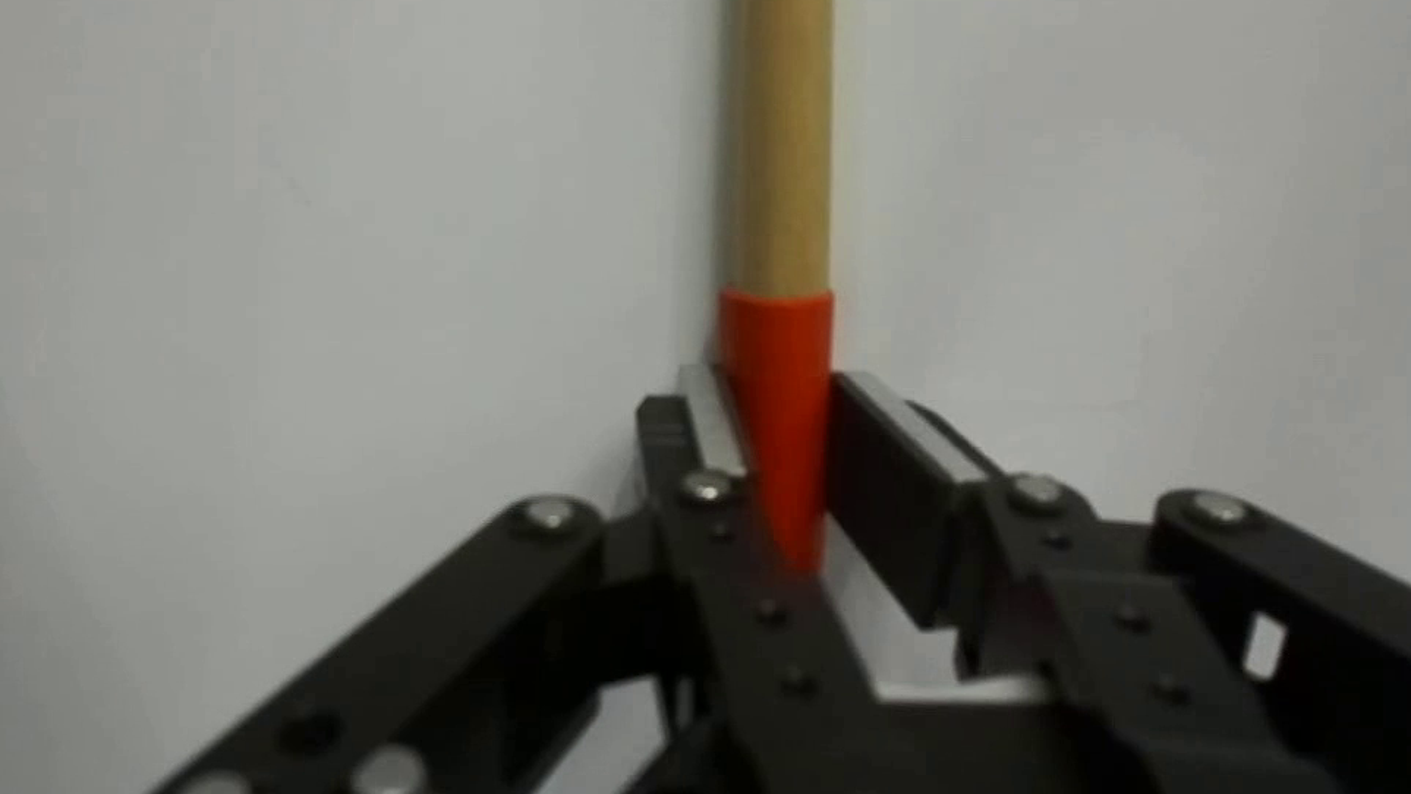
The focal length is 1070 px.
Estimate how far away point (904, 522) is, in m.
0.136
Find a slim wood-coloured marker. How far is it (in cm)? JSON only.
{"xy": [778, 301], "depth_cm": 16.1}
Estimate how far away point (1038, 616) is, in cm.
10.1
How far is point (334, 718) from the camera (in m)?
0.092
